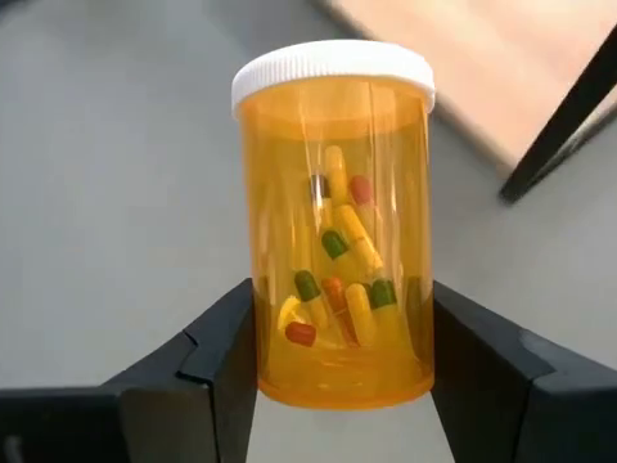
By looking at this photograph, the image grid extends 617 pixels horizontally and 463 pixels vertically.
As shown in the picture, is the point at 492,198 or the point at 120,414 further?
the point at 492,198

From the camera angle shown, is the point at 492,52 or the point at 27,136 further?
the point at 27,136

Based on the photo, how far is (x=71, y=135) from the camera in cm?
34.5

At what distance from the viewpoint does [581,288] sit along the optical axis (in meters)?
0.242

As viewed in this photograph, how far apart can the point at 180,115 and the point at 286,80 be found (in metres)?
0.275

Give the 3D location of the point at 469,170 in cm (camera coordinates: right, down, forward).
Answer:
(10.5, -4.0, 27.3)

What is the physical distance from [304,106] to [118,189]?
283 mm

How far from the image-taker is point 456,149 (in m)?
0.278

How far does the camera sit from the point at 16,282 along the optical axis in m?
0.320

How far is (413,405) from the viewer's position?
245mm

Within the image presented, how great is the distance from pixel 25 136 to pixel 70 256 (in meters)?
0.123

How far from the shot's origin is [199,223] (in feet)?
0.989

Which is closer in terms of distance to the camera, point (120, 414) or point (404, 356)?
point (120, 414)

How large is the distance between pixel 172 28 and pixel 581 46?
301 millimetres

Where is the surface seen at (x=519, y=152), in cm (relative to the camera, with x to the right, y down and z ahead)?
(11.4, -4.3, 22.5)

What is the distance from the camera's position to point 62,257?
1.042 ft

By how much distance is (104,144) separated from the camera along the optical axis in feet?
1.104
